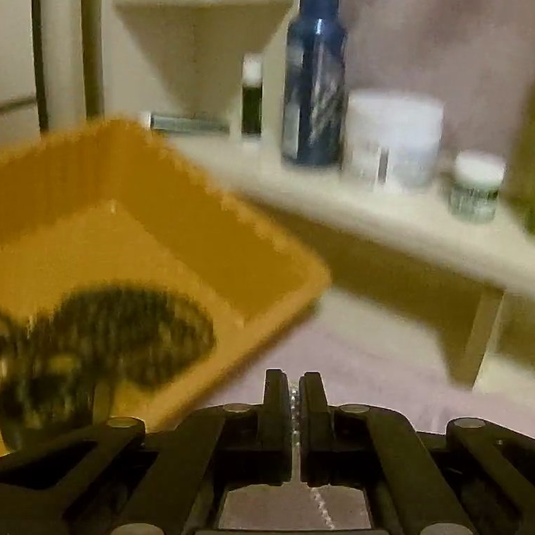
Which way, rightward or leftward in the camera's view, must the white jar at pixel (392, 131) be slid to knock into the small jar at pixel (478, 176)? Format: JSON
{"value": "rightward"}
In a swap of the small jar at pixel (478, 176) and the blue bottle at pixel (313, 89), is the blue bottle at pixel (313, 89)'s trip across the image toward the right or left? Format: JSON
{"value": "right"}
